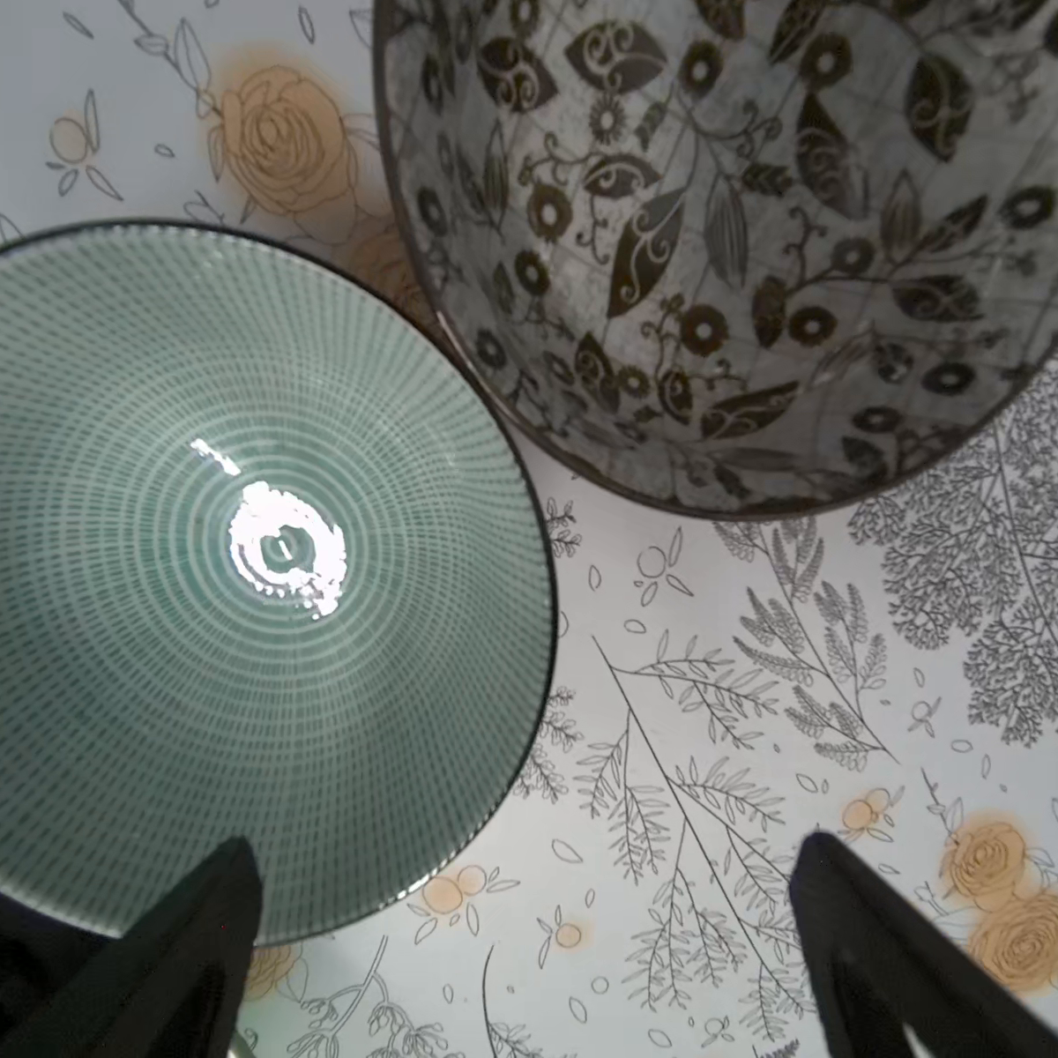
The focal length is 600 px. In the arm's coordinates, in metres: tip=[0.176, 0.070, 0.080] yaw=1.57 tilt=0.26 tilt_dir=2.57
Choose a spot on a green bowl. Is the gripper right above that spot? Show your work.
Green bowl: at (170, 586)
Spot straight below the gripper: (513, 816)
Offset right in the image ~ -0.072 m
Offset up in the image ~ 0.027 m
Image right, in the arm's axes = (cos(yaw), sin(yaw)) = (cos(1.57), sin(1.57)) = (0.001, 1.000)
Image up, in the arm's axes = (-sin(yaw), cos(yaw)) = (-1.000, 0.001)
Move = offset right * image right + offset up * image up = -0.072 * (0.001, 1.000) + 0.027 * (-1.000, 0.001) = (-0.027, -0.072) m
Target = tip + move = (0.176, 0.070) + (-0.027, -0.072) = (0.149, -0.002) m
Distance to move = sqrt((-0.027)**2 + (-0.072)**2) = 0.077 m
Lined up (within 0.02 m)? 0.077 >= 0.02, so no
